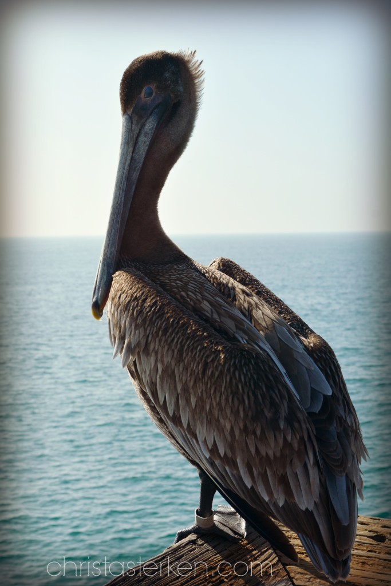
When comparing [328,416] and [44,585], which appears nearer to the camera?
[328,416]

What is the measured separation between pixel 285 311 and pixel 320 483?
0.99 metres

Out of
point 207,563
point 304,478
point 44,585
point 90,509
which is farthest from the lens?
point 90,509

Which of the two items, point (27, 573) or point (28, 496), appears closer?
point (27, 573)

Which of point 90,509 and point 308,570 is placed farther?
point 90,509

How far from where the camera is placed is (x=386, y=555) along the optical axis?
291 centimetres

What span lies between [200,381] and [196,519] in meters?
0.92

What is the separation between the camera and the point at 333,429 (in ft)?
8.04

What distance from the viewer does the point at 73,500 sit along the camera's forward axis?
23.6 meters

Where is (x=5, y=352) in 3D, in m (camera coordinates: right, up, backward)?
(-11.24, -3.50, -34.50)

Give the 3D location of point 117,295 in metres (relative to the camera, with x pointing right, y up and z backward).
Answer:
(-0.37, -0.01, -2.74)

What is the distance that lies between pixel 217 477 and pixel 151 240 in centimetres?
122

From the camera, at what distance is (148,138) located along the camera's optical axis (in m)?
2.97

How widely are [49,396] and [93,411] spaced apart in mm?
3556

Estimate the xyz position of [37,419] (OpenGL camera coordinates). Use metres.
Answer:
(-9.17, -7.32, -33.84)

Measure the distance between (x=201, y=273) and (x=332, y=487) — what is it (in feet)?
3.93

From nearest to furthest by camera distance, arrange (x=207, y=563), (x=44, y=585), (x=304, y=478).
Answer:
1. (x=304, y=478)
2. (x=207, y=563)
3. (x=44, y=585)

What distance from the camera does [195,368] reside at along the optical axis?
8.05ft

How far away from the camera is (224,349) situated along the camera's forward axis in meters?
2.44

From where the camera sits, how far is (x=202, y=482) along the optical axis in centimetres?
285

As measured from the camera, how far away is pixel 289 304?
34.1 meters

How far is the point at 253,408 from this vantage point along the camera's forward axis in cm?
235

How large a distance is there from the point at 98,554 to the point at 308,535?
1754cm
